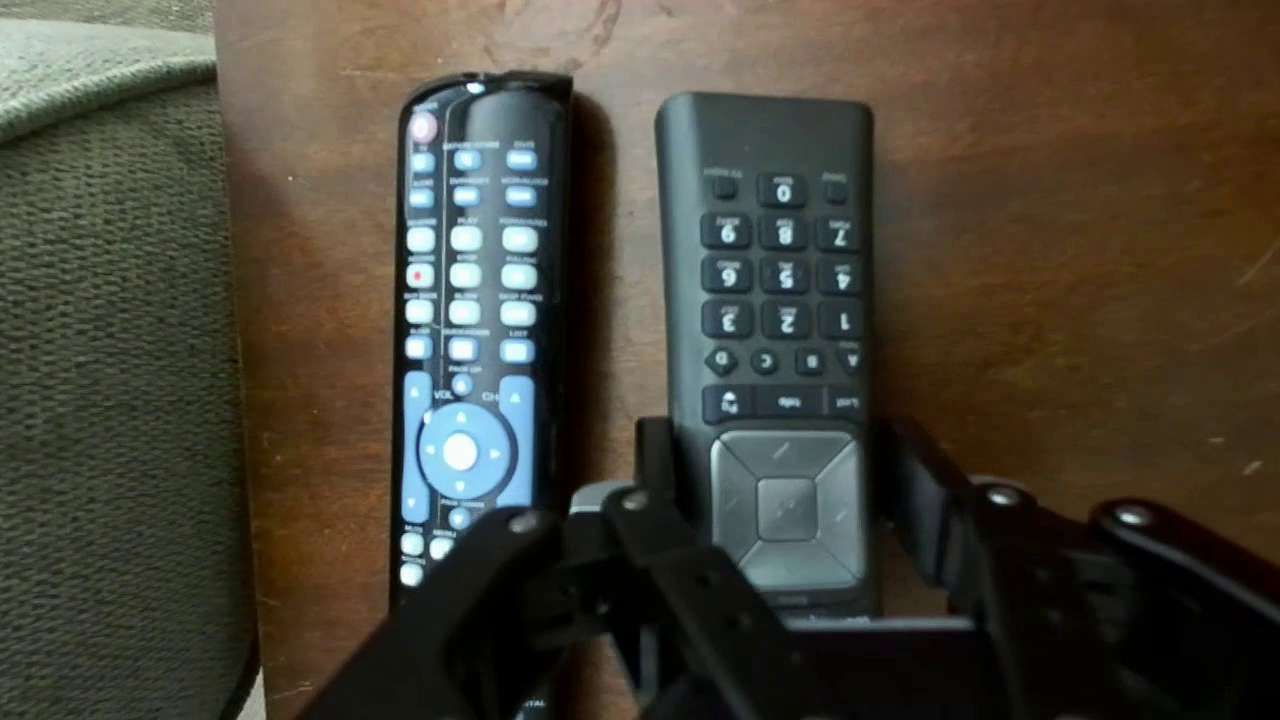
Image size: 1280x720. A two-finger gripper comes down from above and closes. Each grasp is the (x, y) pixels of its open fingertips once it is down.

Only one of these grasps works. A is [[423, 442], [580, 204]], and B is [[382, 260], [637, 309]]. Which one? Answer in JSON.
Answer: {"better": "B", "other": "too_narrow"}

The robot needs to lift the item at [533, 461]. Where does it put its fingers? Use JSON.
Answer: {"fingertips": [[373, 297], [637, 360]]}

